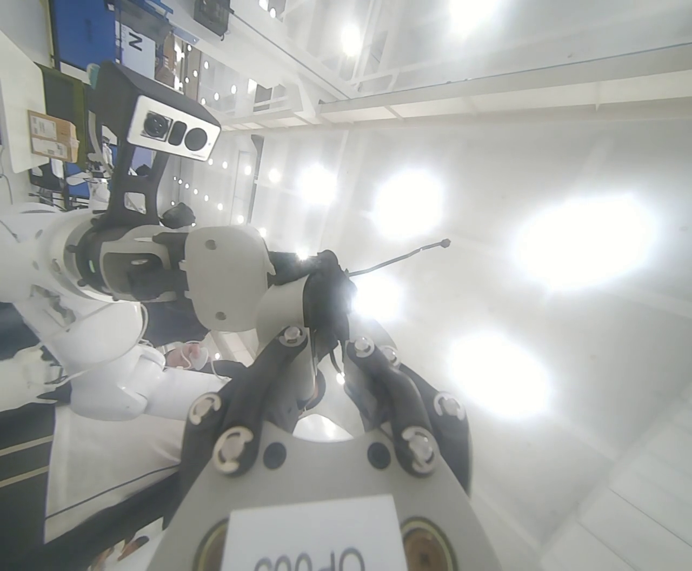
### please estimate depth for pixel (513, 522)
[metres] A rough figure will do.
About 4.1 m

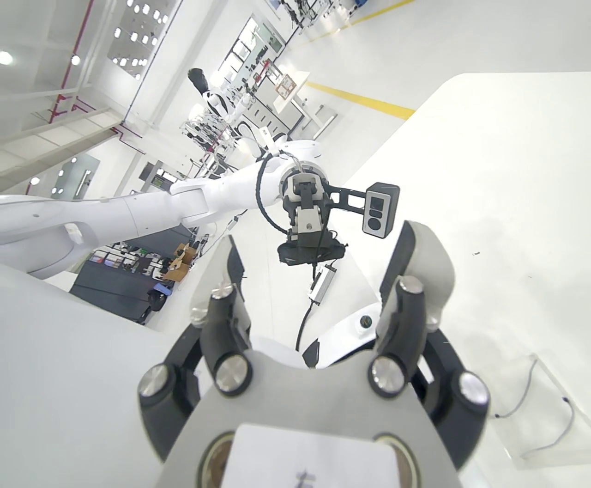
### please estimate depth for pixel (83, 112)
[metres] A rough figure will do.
About 5.3 m

